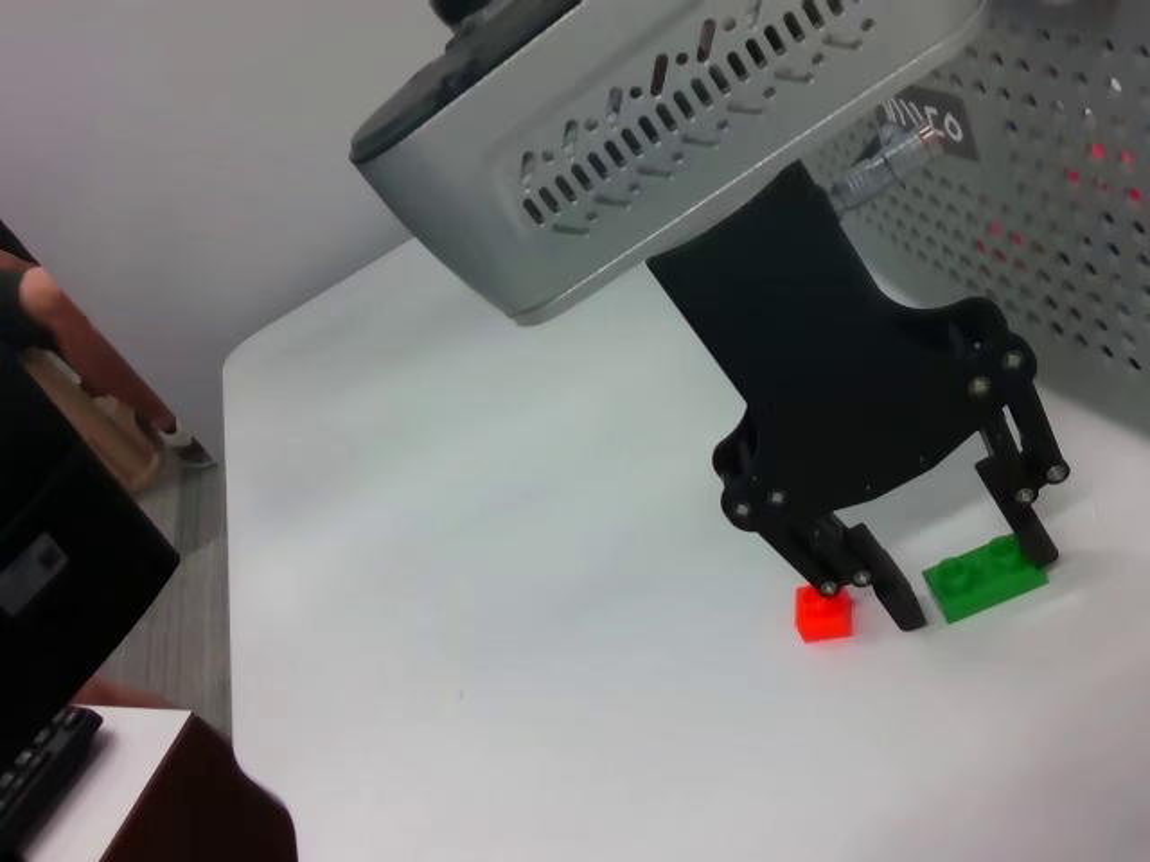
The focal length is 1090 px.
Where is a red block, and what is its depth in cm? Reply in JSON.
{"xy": [827, 611], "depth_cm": 33.6}
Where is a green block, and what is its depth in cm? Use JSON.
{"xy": [981, 575], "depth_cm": 32.3}
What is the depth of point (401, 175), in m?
0.206
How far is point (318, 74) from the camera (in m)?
0.705
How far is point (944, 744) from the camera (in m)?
0.298
